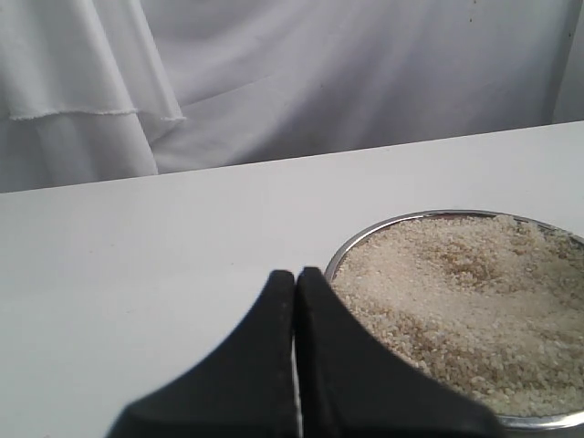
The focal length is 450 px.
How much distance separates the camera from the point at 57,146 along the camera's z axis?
2.314 ft

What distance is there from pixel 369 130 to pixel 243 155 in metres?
0.282

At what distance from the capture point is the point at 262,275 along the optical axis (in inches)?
17.12

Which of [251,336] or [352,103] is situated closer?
[251,336]

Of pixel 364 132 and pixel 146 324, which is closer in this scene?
pixel 146 324

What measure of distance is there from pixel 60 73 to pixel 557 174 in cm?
67.8

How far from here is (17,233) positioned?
0.550 metres

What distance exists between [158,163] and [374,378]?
0.798m

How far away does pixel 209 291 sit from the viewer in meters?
0.429

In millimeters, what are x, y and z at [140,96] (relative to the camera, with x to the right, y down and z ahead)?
(-235, -160, 706)

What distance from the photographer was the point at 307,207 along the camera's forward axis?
54.9 cm

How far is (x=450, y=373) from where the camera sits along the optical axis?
11.83 inches

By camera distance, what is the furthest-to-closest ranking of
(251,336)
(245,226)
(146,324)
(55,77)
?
(55,77)
(245,226)
(146,324)
(251,336)

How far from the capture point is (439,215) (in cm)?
44.2

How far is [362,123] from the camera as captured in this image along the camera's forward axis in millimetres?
953

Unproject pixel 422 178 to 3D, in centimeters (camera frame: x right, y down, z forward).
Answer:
(17.3, -2.7, 58.9)

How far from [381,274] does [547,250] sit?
0.490ft

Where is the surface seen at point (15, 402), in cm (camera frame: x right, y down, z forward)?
(-20.8, 15.4, 34.2)

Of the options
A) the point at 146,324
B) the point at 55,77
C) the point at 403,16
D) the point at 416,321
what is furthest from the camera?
the point at 403,16

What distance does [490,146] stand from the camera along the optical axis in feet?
2.153

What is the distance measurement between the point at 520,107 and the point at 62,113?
925 millimetres

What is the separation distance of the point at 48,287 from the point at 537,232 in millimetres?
470

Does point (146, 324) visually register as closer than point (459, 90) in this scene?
Yes
